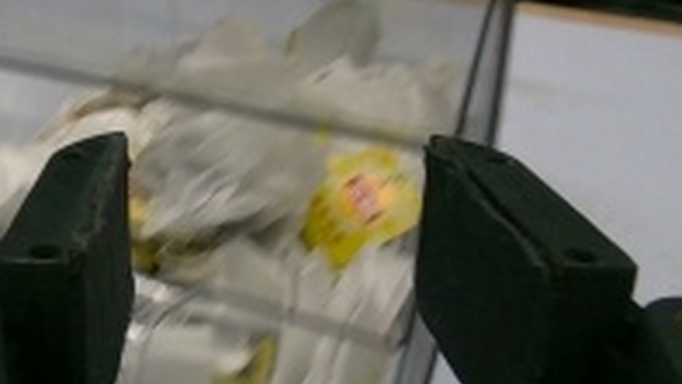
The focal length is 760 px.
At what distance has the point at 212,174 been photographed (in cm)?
19.5

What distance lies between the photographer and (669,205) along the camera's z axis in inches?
13.14

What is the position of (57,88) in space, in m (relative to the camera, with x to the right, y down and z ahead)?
(-0.075, -0.027, 0.189)

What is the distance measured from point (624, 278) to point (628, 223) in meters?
0.266

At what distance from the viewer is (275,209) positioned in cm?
19.7

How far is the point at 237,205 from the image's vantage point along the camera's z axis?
0.194 metres

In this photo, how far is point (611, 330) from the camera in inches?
2.88

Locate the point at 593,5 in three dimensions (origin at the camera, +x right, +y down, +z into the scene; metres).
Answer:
(0.638, -0.483, 2.054)

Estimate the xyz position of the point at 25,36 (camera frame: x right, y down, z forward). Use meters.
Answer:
(-0.099, -0.049, 0.224)

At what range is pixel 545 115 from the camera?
381 millimetres

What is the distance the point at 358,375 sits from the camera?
0.530ft

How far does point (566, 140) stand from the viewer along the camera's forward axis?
0.365 meters

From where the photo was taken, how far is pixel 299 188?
0.652 ft
